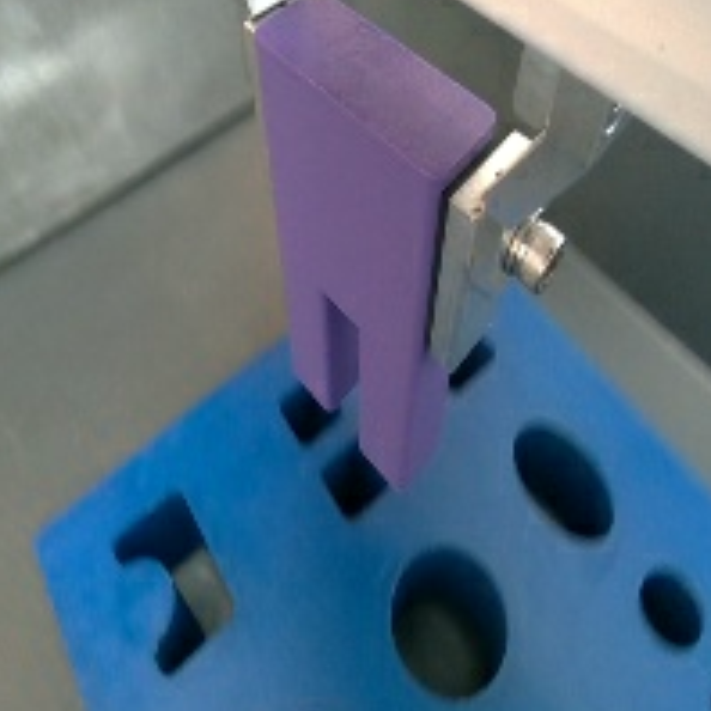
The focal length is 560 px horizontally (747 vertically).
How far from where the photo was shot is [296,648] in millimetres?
205

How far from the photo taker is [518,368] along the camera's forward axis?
0.26 metres

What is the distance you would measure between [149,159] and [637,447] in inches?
13.33

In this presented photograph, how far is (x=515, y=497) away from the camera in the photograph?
0.23m

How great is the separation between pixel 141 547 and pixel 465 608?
0.14 metres

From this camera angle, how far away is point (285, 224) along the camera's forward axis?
5.88 inches

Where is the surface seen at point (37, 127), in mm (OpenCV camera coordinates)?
(-212, -114, 366)

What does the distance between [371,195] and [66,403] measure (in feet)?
0.86

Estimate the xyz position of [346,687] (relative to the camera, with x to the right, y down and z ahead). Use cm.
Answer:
(-0.3, 8.9, 19.9)

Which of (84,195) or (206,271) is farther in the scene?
(84,195)

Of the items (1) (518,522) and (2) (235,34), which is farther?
(2) (235,34)

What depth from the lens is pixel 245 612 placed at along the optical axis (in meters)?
0.21

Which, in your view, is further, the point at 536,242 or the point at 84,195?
the point at 84,195

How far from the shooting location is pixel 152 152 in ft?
1.30

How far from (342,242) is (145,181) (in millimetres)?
309

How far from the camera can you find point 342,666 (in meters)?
0.20

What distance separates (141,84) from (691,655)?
1.320 feet

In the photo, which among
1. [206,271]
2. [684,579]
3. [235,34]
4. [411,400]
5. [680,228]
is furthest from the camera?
[235,34]

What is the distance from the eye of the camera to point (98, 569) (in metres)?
0.22

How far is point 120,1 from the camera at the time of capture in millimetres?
386

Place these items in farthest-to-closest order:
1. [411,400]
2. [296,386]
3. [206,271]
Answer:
[206,271], [296,386], [411,400]

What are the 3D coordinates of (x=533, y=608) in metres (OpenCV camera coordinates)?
(0.066, 0.071, 0.210)

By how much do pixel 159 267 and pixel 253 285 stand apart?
0.209 ft
